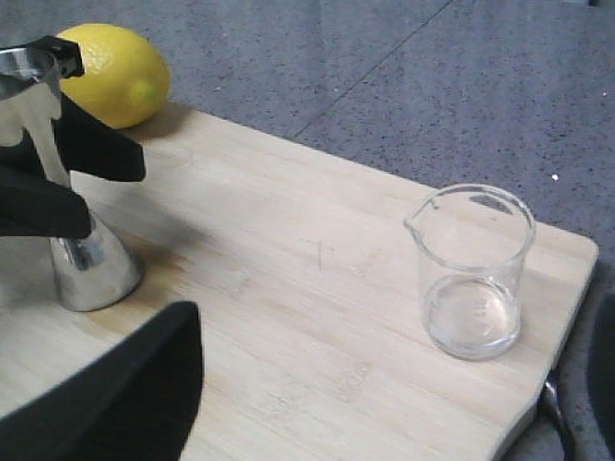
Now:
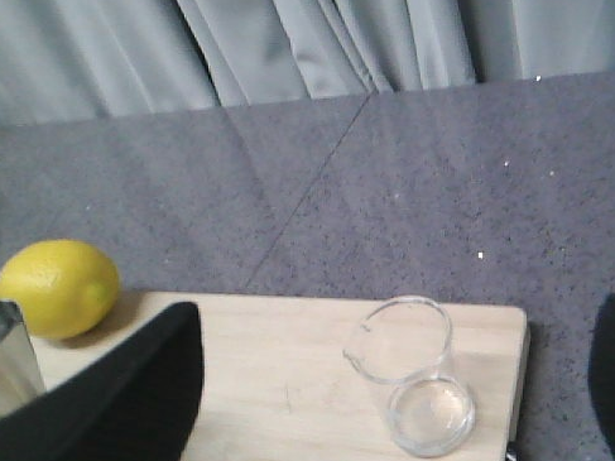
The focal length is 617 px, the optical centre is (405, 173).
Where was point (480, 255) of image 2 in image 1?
[554, 177]
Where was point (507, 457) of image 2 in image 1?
[545, 385]
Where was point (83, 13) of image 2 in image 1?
out of view
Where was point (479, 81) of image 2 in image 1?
[591, 3]
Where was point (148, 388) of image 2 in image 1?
on the gripper
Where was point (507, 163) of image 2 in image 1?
[605, 93]
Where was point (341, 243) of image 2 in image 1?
[405, 123]
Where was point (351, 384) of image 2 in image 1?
[390, 261]
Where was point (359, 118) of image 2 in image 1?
[451, 5]
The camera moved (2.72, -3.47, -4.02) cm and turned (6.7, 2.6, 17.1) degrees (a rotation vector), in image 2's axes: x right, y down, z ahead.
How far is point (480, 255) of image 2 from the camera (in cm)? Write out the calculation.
Match in image 1: (554, 177)
Lens distortion: small
With the camera's turn undone = (554, 177) rotated by (-6.7, -2.6, -17.1) degrees = (531, 208)
Disparity in x = 531 - 480 = 51 px
Pixels from centre = 531 - 405 = 126 px
Depth = (focal length * move right - pixels from centre * move ahead) / disparity = (617 * 2.72 - 126 * (-4.02)) / 51 = (1678.24 - (-506.52)) / 51 = 2184.76 / 51 = 42.8 cm
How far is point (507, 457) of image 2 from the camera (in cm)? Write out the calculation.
Match in image 1: (545, 385)
Lens distortion: small
With the camera's turn undone = (545, 385) rotated by (-6.7, -2.6, -17.1) degrees = (590, 416)
Disparity in x = 590 - 507 = 83 px
Pixels from centre = 590 - 405 = 185 px
Depth = (focal length * move right - pixels from centre * move ahead) / disparity = (617 * 2.72 - 185 * (-4.02)) / 83 = (1678.24 - (-743.7)) / 83 = 2421.94 / 83 = 29.2 cm
